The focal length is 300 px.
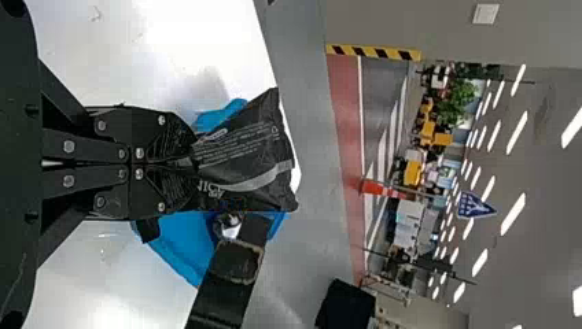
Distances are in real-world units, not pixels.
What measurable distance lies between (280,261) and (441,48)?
7.226 ft

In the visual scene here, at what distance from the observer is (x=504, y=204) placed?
5.586 m

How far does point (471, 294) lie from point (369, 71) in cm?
507.1

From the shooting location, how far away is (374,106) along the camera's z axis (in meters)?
4.598

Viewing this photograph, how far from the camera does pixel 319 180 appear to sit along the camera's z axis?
3.185 meters

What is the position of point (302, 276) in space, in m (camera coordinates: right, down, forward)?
(0.128, 1.286, 3.370)

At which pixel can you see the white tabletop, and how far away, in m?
(184, 34), 0.412 m

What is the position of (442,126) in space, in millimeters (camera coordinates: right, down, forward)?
(4580, -1113, 8953)

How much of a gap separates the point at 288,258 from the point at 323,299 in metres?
2.002

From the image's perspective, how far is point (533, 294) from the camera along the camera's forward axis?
3.935 meters

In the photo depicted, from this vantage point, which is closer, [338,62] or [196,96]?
[196,96]

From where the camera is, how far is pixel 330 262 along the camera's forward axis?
4.269m

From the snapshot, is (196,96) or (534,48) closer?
(196,96)

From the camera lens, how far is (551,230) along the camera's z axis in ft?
12.882

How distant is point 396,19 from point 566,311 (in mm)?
3658

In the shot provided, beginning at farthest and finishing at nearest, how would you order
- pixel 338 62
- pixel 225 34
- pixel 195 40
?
1. pixel 338 62
2. pixel 225 34
3. pixel 195 40

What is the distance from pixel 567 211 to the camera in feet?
12.046

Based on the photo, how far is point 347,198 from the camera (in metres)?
4.331
